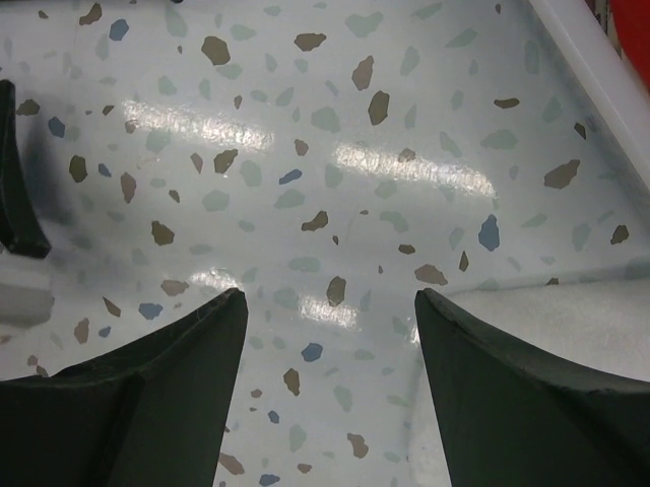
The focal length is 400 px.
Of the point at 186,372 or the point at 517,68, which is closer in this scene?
the point at 186,372

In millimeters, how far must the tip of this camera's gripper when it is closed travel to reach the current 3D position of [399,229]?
116

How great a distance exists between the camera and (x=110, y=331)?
293 mm

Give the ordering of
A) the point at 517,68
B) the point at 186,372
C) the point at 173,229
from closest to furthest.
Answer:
the point at 186,372 → the point at 517,68 → the point at 173,229

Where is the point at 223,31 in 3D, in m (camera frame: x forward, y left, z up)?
(0.255, 0.070, 0.140)

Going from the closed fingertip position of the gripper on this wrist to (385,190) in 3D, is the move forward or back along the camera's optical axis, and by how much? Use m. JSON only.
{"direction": "forward", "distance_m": 0.102}

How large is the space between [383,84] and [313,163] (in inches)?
2.54

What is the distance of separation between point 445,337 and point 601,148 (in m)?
0.191

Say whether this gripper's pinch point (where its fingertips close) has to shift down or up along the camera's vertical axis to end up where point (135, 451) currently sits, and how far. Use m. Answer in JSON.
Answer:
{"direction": "down", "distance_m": 0.017}

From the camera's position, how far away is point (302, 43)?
24.8 cm

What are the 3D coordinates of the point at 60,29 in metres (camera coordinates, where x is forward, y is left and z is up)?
(0.271, 0.187, 0.151)

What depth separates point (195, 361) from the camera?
9.7 cm

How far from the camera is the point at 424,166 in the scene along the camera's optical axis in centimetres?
24.6

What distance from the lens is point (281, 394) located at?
10.95 inches

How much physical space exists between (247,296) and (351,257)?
77 millimetres

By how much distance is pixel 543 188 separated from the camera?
0.237 meters

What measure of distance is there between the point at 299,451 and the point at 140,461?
0.235 m

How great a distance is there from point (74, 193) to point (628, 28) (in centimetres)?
32.3

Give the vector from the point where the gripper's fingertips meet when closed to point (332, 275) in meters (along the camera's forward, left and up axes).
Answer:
(0.113, -0.001, 0.001)

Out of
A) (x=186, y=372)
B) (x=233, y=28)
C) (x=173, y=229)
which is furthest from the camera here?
(x=173, y=229)

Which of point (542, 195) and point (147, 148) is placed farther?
point (147, 148)

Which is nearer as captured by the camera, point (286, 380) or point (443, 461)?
point (443, 461)

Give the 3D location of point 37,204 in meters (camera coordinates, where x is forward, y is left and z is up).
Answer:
(0.290, 0.218, 0.033)

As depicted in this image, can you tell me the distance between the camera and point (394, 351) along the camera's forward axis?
26.2 cm

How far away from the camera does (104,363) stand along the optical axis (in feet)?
0.263

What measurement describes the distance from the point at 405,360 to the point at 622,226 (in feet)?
0.502

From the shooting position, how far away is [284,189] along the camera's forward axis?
26.1 cm
